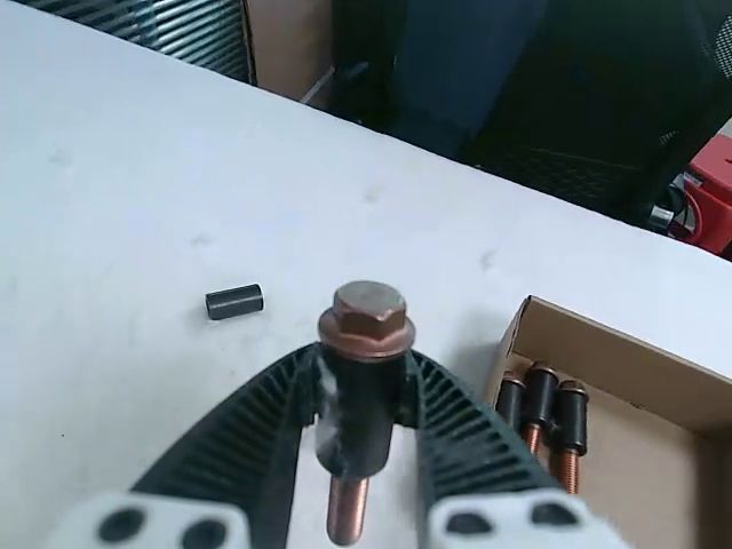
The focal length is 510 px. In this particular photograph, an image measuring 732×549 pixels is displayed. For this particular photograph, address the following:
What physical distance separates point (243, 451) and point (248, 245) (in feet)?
1.004

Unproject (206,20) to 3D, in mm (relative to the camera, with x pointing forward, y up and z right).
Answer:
(1041, 513, -342)

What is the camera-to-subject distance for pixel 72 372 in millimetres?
292

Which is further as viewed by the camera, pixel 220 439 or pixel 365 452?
pixel 365 452

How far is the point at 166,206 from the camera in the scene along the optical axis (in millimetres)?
400

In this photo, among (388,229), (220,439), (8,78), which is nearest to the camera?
(220,439)

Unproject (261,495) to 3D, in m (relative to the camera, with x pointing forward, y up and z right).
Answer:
(0.083, -0.035, -0.018)

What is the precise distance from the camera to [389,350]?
0.364 ft

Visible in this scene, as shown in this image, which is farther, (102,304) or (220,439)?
(102,304)

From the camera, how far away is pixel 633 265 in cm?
43.8

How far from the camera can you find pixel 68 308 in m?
0.321

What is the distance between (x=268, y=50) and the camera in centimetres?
126.1

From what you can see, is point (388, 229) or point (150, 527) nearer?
point (150, 527)

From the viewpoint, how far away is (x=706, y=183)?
100.2 centimetres

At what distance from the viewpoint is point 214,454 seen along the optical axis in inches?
3.55

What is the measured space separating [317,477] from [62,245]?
0.784 ft

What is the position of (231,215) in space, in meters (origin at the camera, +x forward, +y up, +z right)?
(0.404, 0.047, -0.113)

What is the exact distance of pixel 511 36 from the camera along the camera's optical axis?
475 mm

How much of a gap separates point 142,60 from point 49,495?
1.538 ft

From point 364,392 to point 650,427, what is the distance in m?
0.284

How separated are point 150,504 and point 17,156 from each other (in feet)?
1.459

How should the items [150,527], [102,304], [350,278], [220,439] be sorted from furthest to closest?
[350,278], [102,304], [220,439], [150,527]

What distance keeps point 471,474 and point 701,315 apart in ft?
1.323
